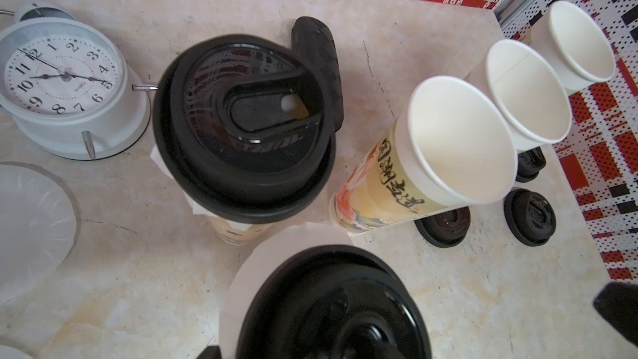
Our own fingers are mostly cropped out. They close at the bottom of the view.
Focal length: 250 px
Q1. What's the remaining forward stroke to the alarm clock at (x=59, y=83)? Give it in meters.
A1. 0.190 meters.

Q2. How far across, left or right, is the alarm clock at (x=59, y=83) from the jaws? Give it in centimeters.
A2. Around 21.7 centimeters left.

